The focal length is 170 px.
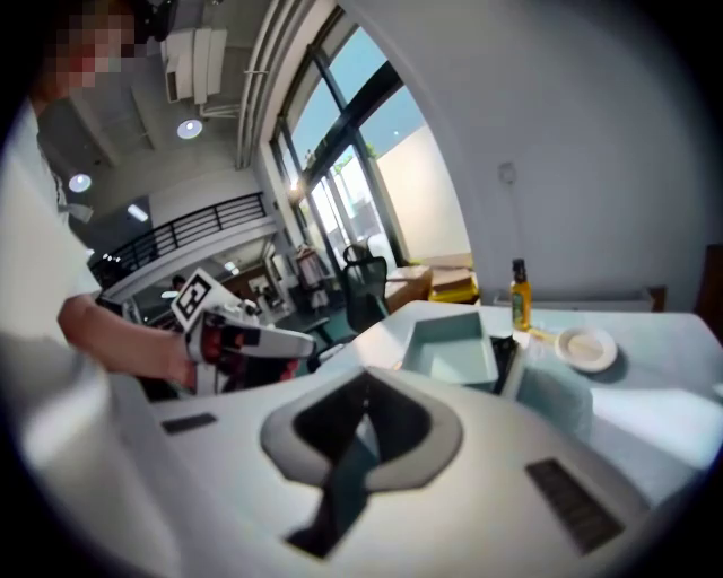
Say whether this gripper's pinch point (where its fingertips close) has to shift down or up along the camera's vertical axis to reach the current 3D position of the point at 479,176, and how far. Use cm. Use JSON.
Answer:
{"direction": "up", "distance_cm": 75.1}

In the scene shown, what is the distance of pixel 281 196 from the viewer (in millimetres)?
3592

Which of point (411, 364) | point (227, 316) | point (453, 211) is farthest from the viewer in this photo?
point (453, 211)

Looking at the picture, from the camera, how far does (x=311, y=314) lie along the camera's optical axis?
12.773ft

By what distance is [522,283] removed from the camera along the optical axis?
34.7cm

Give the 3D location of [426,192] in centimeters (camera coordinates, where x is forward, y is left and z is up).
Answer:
(145.6, -57.8, 89.5)

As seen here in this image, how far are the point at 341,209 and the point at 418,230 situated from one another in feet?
4.341

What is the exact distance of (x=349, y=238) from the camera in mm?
2610

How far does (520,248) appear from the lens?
0.850 meters

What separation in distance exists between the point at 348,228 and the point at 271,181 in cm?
274.0

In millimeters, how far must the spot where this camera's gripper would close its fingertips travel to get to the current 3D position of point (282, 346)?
98

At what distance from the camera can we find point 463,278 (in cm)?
116.1

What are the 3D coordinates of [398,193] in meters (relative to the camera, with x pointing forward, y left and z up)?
(1.687, -0.350, 0.998)

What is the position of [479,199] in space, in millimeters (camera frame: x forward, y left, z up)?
(920, -741, 568)

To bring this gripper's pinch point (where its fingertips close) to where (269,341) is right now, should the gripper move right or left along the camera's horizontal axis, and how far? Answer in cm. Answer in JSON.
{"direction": "left", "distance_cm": 9.3}

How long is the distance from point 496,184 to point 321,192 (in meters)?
2.636

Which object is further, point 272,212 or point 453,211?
point 272,212

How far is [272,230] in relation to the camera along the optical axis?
14.506 ft

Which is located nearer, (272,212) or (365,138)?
(365,138)

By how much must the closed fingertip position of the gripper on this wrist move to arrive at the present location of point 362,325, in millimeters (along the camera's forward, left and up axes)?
(1112, 19, -234)

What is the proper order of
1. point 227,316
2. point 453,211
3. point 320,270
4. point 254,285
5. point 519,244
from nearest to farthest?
1. point 227,316
2. point 519,244
3. point 453,211
4. point 320,270
5. point 254,285

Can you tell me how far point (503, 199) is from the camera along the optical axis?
0.812m

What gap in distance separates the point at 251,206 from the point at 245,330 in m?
5.602

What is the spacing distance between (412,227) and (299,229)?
3.072 metres

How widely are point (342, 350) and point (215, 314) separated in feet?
1.808

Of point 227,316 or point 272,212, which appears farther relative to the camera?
point 272,212

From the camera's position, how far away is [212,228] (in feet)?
11.511
